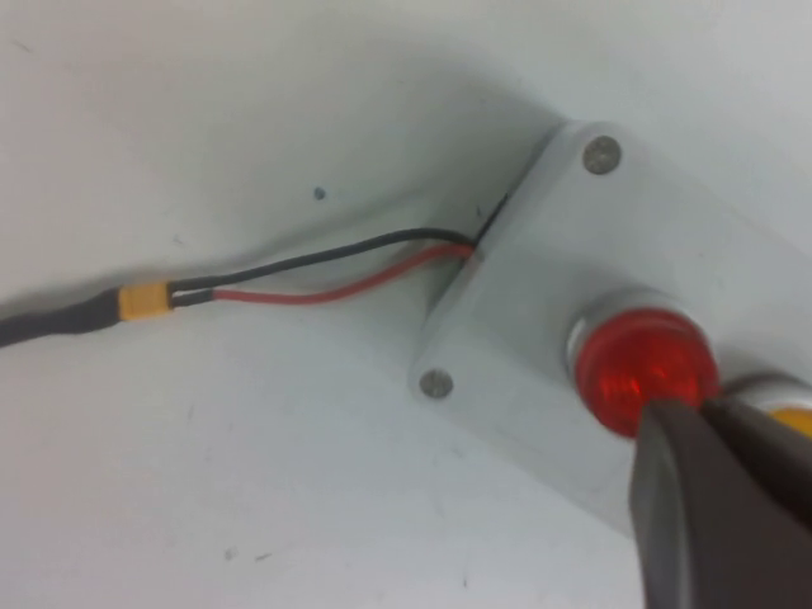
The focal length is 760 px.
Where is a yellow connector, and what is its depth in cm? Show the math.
Location: (144, 303)
Opposite edges: (118, 304), (168, 298)
Apparent span = √((168 − 118)² + (304 − 298)²) = 50 px
Physical span ≈ 1.6 cm
Distance from the camera = focal length × physical span ÷ apparent span = 760 × 1.6 ÷ 50 = 24.3 cm
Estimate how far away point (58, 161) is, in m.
0.240
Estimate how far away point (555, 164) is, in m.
0.157
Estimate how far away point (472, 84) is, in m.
0.219
